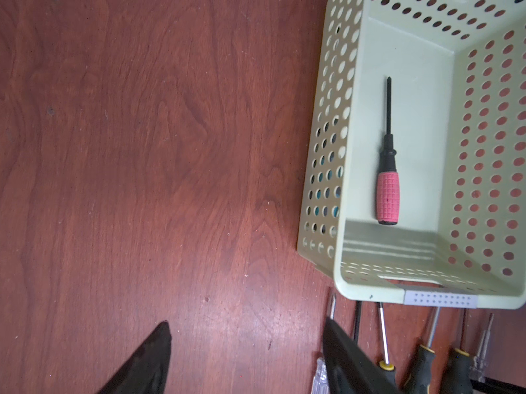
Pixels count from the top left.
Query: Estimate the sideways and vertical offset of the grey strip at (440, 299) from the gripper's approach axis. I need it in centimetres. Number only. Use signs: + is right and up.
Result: [+15.4, -6.0]
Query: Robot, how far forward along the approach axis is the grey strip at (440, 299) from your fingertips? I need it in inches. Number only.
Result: 2.5
